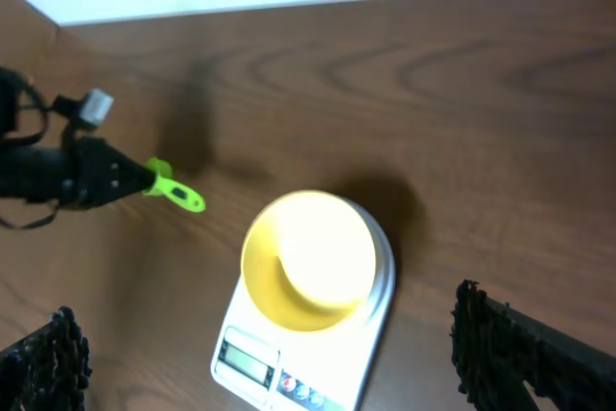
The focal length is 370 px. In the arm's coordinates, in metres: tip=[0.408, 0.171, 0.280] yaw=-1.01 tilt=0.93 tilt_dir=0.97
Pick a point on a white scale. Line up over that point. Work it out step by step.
White scale: pixel (289, 370)
Spot straight below the gripper: (407, 353)
Gap right in the picture ≈ -0.108 m
Gap up in the picture ≈ -0.015 m
Picture right, in the arm's axes = (cos(yaw), sin(yaw)) = (cos(-1.01), sin(-1.01)) = (0.532, -0.847)
Picture up, in the arm's axes = (-sin(yaw), cos(yaw)) = (0.847, 0.532)
Move = gap right * picture right + gap up * picture up = -0.108 * (0.532, -0.847) + (-0.015) * (0.847, 0.532) = (-0.070, 0.083) m
Target = tip + move = (0.408, 0.171) + (-0.070, 0.083) = (0.338, 0.254) m
Distance to move = sqrt((-0.070)^2 + 0.083^2) = 0.109 m
Lined up before the move (within 0.02 m)? 0.109 >= 0.02, so no
